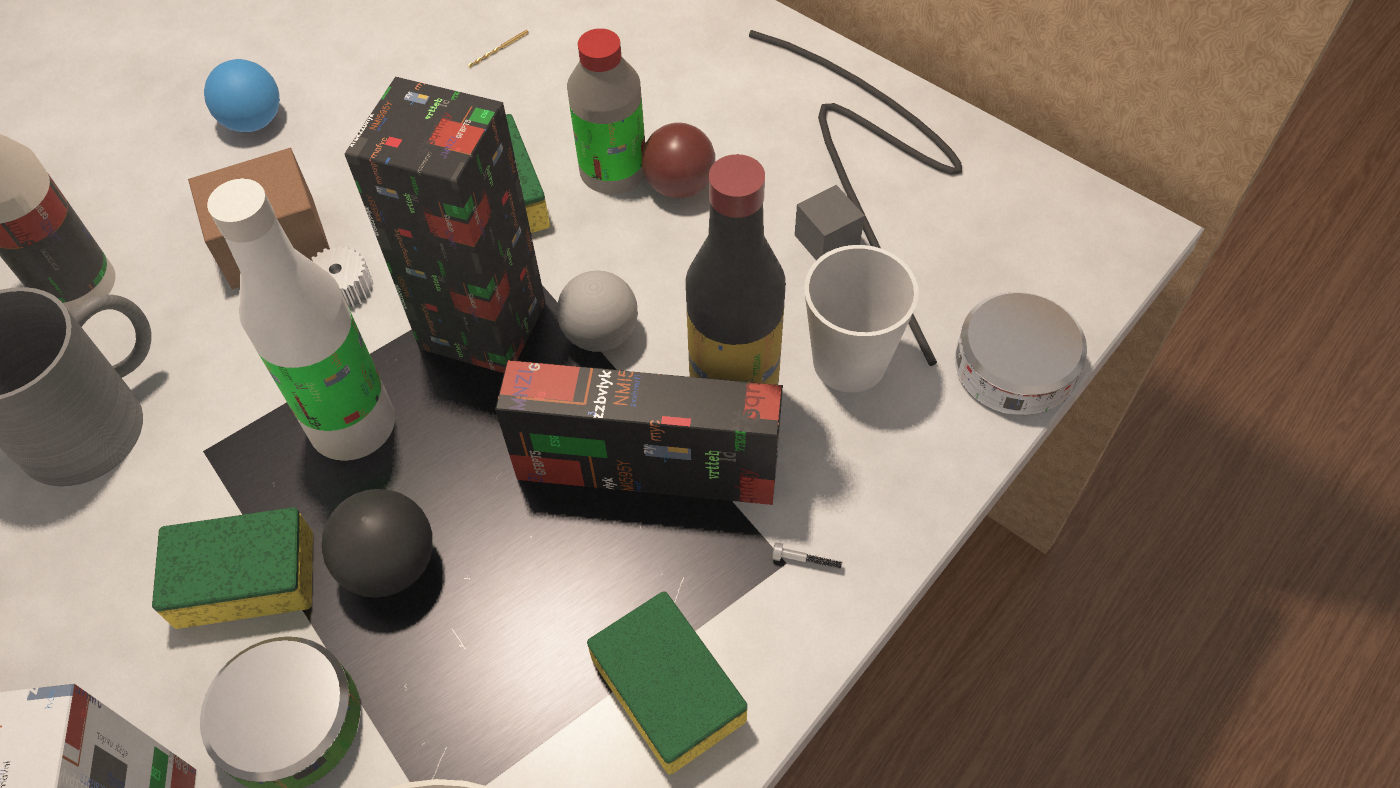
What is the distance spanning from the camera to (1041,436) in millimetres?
816

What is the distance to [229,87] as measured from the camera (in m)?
0.931

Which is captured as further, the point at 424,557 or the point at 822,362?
the point at 822,362

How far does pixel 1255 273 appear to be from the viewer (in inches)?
65.33

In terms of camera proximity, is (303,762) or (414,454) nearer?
(303,762)

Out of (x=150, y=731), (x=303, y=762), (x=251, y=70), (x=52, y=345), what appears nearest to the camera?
(x=303, y=762)

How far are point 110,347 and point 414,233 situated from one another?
0.291 meters

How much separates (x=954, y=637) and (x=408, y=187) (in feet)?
3.038

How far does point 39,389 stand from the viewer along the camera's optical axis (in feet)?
2.382

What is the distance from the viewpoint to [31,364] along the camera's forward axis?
0.814 metres

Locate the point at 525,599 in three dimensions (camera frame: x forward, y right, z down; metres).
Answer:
(0.757, -0.110, 0.130)

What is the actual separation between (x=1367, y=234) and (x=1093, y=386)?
0.801 m

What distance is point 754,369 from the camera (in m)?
0.746

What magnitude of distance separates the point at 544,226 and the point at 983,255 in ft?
1.090

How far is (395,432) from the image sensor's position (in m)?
0.824

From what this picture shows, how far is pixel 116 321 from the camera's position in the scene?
878mm

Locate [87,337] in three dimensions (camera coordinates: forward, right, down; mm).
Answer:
(770, -394, -36)
